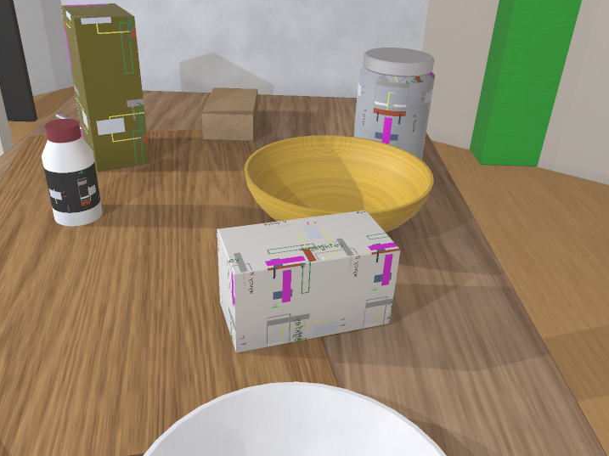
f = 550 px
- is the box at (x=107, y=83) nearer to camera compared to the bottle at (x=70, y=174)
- no
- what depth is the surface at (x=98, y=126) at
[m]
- 0.632 metres
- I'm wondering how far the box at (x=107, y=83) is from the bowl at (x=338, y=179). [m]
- 0.280 metres
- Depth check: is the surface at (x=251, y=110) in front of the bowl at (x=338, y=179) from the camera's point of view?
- no
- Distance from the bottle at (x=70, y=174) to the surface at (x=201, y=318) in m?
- 0.204 metres
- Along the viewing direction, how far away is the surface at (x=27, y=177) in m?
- 0.636 metres
